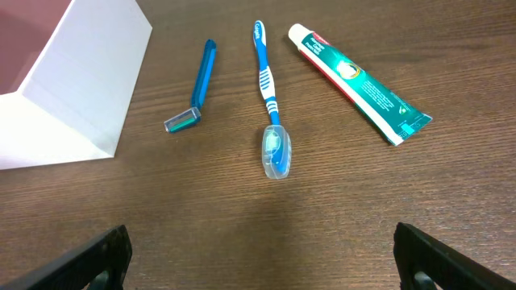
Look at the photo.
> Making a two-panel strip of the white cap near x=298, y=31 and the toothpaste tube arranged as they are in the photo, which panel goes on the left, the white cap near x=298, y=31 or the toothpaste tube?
the white cap
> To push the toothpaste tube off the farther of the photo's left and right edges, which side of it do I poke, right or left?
right
